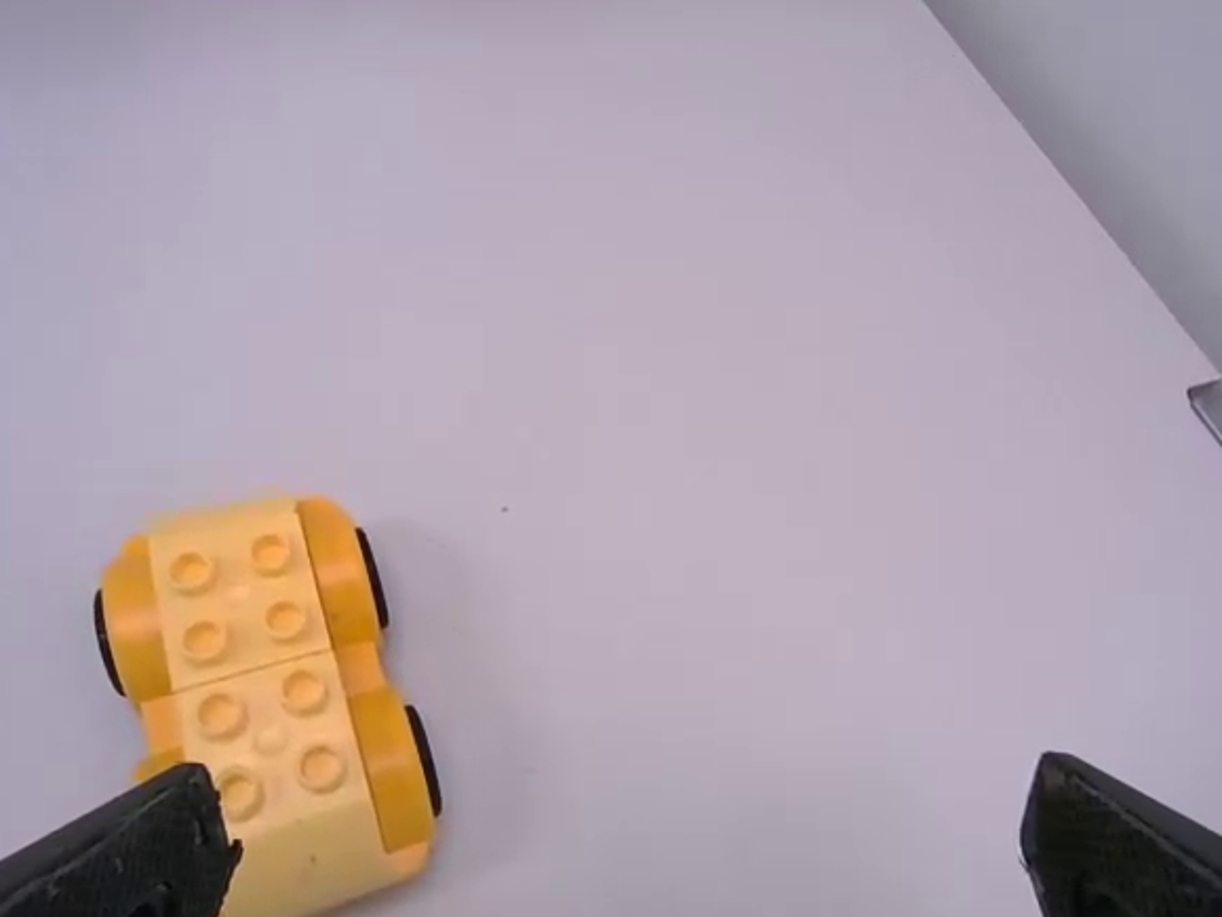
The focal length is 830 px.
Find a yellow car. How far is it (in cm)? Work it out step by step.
Location: (270, 715)
Edges: (208, 512), (327, 912)
Size in pixels = √((327 − 208)² + (912 − 512)²) = 417 px
Physical size ≈ 9.0 cm
Depth = focal length × physical size / size in pixels = 830 × 9.0 / 417 = 17.9 cm
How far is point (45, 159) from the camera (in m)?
0.27
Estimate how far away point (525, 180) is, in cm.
31.4
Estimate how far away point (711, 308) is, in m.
0.30
